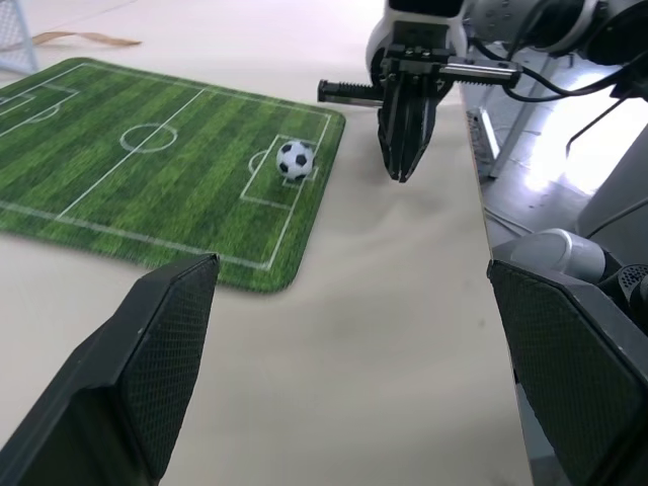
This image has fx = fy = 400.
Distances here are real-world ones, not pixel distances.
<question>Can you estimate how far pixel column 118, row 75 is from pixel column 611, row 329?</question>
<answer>I'd say 35.5 cm.</answer>
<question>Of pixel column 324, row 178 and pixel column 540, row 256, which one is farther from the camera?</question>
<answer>Pixel column 540, row 256 is further.</answer>
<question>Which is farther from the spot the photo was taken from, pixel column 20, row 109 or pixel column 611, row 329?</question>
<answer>That's pixel column 20, row 109.</answer>
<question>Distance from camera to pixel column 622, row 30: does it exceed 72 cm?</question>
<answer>no</answer>
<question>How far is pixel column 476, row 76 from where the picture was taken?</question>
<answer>It's 23.2 cm away.</answer>
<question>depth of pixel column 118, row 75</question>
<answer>31.1 cm from the camera.</answer>
